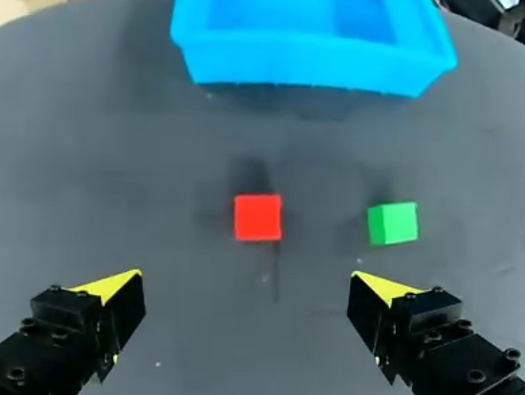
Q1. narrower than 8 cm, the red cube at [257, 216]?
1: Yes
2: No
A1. 1

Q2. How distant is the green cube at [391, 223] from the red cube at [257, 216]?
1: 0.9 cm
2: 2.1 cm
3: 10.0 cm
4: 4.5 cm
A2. 3

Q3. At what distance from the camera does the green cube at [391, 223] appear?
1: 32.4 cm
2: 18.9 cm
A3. 2

